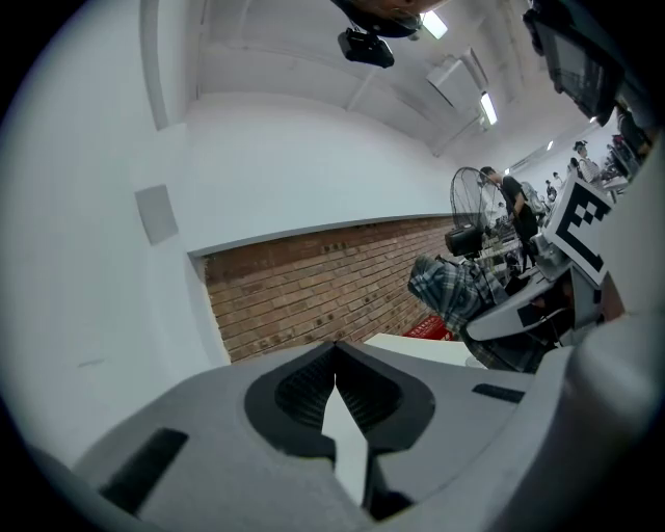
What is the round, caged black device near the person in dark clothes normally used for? Blowing air to cool people
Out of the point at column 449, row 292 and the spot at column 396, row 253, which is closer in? The point at column 449, row 292.
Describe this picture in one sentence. A wide-angle view over a grey and black gripper shows a large room with white walls, a strip of brick wall, a fan, and several people working in the background on the right.
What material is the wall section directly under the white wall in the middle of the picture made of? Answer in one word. Brick
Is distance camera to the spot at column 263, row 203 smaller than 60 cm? No.
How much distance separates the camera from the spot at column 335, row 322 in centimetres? 91.9 cm.
